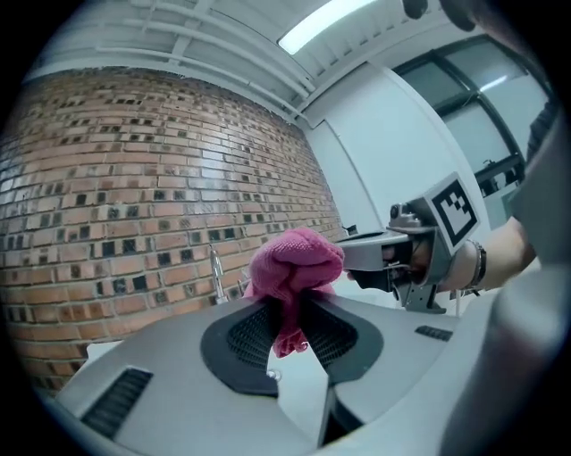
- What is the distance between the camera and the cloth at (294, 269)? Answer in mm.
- 99 mm
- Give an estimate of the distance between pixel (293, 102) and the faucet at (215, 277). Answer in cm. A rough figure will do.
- 238 cm
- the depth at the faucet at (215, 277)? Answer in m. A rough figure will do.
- 0.41 m
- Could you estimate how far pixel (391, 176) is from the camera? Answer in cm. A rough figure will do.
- 105 cm
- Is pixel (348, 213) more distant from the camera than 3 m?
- no
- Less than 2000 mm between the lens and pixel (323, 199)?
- yes
